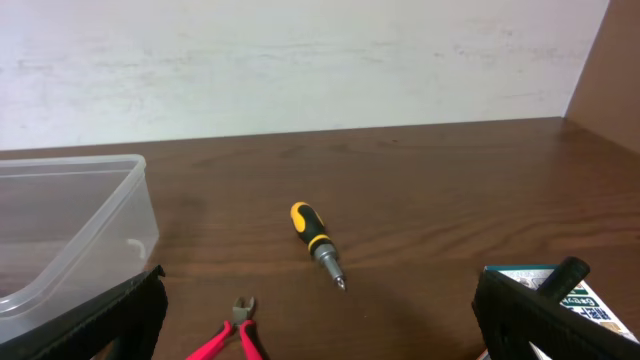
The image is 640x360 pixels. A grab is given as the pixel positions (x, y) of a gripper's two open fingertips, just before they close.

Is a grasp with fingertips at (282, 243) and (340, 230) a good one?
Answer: Yes

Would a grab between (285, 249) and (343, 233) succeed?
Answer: Yes

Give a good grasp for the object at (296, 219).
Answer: [[296, 249], [336, 238]]

